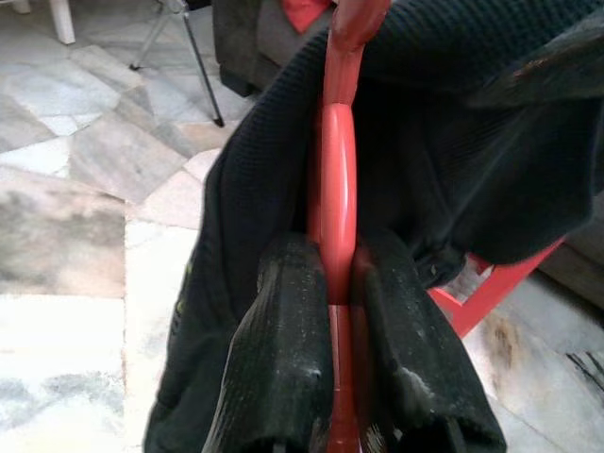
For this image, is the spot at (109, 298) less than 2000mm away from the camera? yes
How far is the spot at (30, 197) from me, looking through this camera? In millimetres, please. about 943mm
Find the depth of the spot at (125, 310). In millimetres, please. about 836mm
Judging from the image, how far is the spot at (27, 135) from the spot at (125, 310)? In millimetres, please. about 624mm
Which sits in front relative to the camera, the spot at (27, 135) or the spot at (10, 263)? the spot at (10, 263)
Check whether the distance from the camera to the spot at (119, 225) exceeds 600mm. yes
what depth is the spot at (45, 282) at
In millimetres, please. about 827mm
